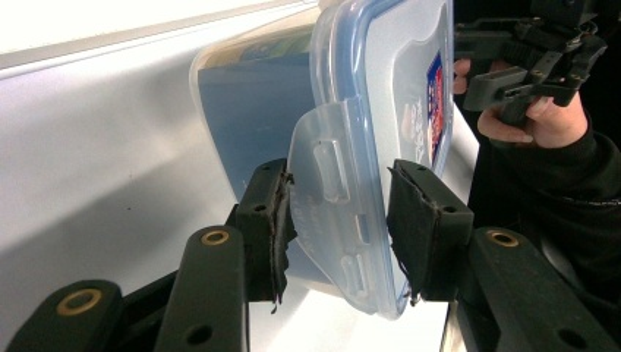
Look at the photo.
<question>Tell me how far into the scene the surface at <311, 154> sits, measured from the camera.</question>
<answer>Approximately 9.8 cm</answer>
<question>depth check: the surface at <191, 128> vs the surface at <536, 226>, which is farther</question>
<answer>The surface at <536, 226></answer>
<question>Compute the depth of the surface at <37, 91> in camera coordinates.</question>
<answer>Approximately 12.4 cm</answer>
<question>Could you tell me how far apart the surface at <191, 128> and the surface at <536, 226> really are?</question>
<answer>Approximately 40.4 cm</answer>
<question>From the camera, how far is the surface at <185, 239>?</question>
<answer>Approximately 14.0 cm</answer>
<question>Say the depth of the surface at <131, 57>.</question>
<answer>Approximately 15.5 cm</answer>
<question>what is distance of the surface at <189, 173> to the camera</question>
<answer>Approximately 15.4 cm</answer>
